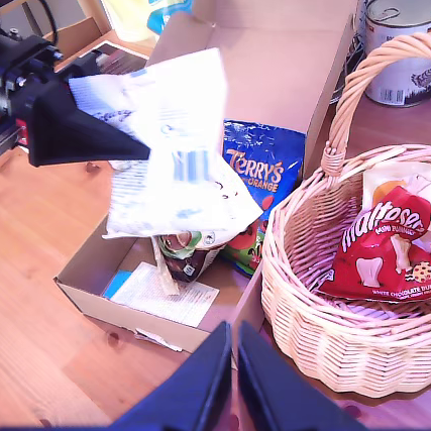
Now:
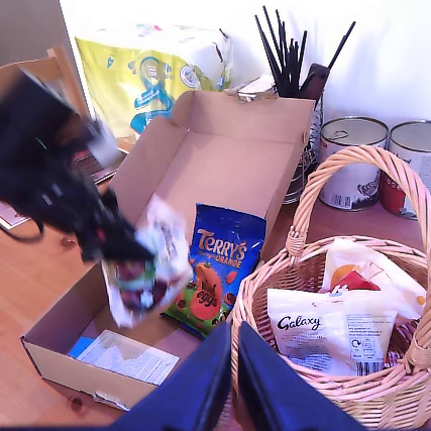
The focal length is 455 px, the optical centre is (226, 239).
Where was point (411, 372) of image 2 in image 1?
out of view
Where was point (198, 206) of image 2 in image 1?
[226, 123]
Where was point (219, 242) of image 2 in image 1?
[251, 163]
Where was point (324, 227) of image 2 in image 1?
[372, 130]
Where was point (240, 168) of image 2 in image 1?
[270, 68]
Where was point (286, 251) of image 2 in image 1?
[321, 171]
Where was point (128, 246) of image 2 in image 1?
hidden
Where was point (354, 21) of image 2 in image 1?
out of view
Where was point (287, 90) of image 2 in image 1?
out of view
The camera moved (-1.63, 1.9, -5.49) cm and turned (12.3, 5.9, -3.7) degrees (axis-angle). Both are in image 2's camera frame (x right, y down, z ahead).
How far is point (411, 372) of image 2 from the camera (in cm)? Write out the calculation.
Same point in image 1: out of view, so can't triangulate
Estimated depth ≈ 35.6 cm
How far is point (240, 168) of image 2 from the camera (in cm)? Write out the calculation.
Same point in image 1: (270, 68)
Lens distortion: small
Without the rotation = (270, 68) rotated by (-12.3, -5.9, 3.7) degrees = (229, 175)
Disparity in x = 229 - 240 = -11 px
Pixels from centre = 229 - 226 = 3 px
Depth = (focal length · move right - pixels from centre · move ahead) / disparity = (455 · (-1.63) - 3 · (-5.49)) / (-11) = (-741.65 - (-16.47)) / (-11) = -725.18 / (-11) = 65.9 cm
